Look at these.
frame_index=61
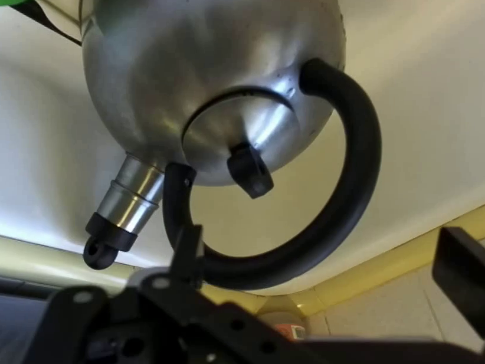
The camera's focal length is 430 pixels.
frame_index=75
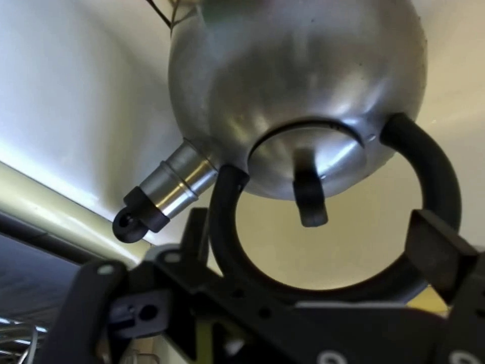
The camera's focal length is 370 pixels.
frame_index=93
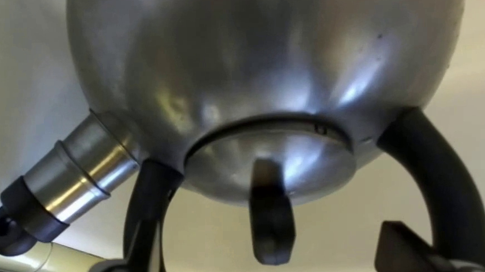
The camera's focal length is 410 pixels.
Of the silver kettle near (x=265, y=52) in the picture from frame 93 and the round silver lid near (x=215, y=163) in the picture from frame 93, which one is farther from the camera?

The round silver lid, by depth.

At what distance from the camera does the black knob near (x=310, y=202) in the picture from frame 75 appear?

Roughly 8.6 inches from the viewpoint.

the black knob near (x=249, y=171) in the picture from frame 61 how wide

The black knob near (x=249, y=171) in the picture from frame 61: about 0.9 inches.

